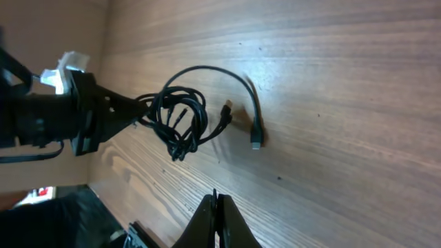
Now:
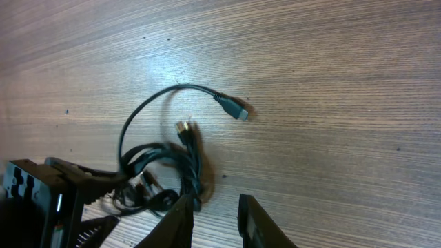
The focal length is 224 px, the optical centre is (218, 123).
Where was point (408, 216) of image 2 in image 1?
out of view
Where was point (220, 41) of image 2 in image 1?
[306, 58]
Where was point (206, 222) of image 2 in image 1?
[253, 213]
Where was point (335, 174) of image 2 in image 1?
[390, 211]
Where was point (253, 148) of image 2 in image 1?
[311, 161]
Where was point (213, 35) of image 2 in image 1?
[301, 52]
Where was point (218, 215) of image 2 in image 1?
[264, 210]
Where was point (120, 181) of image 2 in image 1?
moved
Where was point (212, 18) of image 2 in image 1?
[303, 36]
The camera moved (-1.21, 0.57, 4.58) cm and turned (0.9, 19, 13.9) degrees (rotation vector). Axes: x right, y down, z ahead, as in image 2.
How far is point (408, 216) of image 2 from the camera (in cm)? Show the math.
Same point in image 1: out of view, so can't triangulate
Depth ≈ 22.5 cm
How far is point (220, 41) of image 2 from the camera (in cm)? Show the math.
Same point in image 1: (306, 58)
Lens distortion: small
Without the rotation = (306, 58) rotated by (-0.9, -19, -13.9) degrees = (212, 56)
Parallax in y = 56 - 41 = 15 px
Pixels from centre = 56 - 123 = -67 px
Depth = (focal length · move down - pixels from centre · move ahead) / parallax = (224 · 0.57 - (-67) · 4.58) / 15 = (127.68 - (-306.86)) / 15 = 434.54 / 15 = 29.0 cm
